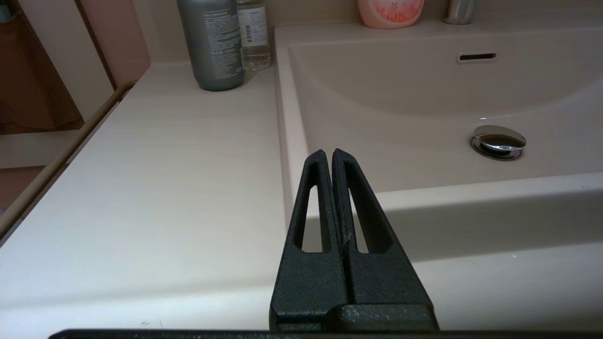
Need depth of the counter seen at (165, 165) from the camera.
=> 308 mm.
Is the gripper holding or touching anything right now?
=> No, its fingers are closed together with nothing between them.
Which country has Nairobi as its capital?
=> Kenya
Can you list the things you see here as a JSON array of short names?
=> ["sink basin", "white counter", "grey bottle", "clear bottle with a label", "pink container", "chrome drain plug", "overflow slot", "black gripper"]
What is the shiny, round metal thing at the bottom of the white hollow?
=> A drain plug
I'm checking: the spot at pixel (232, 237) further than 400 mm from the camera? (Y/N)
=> N.
